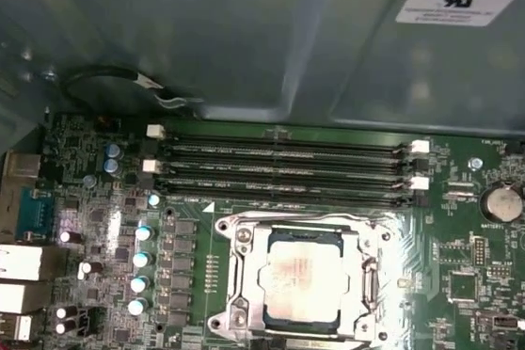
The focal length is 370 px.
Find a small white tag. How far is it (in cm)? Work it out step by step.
Position in the image: (429, 6)
Edge pixels: (403, 4), (502, 9)
Size in the image = √((502 − 403)² + (9 − 4)²) = 99 px
Real size ≈ 3.1 cm
Distance = focal length × real size ÷ size in the image = 370 × 3.1 ÷ 99 = 11.6 cm
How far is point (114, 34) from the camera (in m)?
0.147
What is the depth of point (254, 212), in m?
0.219
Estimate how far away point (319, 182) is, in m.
0.220
